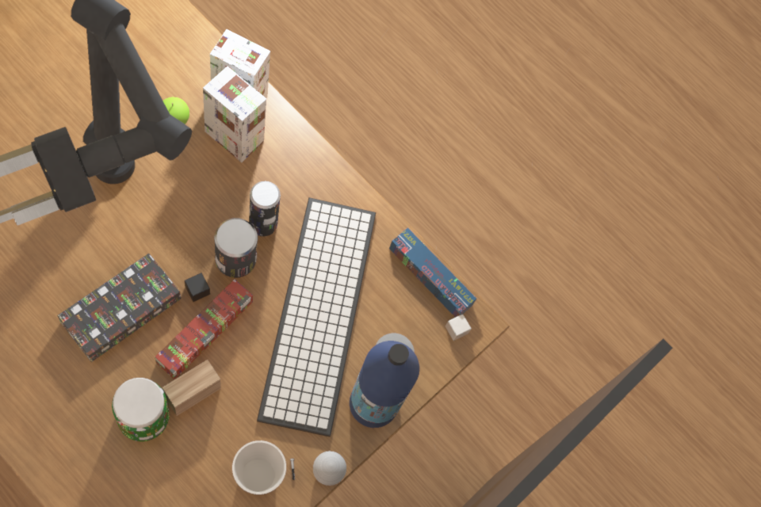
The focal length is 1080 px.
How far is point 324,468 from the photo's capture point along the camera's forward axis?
179.2 centimetres

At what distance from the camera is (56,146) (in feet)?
5.174

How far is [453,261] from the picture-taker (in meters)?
2.855

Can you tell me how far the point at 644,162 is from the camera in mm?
3044

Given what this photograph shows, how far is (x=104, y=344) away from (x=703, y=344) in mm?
1677

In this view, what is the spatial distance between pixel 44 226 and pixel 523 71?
5.303 ft

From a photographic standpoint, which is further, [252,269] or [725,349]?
[725,349]

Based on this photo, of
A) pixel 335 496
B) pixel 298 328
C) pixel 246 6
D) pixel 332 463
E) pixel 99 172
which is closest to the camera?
pixel 99 172

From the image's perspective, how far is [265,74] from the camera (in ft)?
6.582

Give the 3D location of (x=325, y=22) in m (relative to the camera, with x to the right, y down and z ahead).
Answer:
(-0.158, -0.661, 3.081)

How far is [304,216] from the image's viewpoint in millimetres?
2002

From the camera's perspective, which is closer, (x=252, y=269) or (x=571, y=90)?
(x=252, y=269)

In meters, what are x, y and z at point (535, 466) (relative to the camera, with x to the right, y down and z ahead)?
(0.219, 0.302, 1.523)

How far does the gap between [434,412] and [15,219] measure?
135.6cm

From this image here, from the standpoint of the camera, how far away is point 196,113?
81.38 inches

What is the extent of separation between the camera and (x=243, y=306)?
191.0cm

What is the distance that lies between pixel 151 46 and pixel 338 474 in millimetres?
919
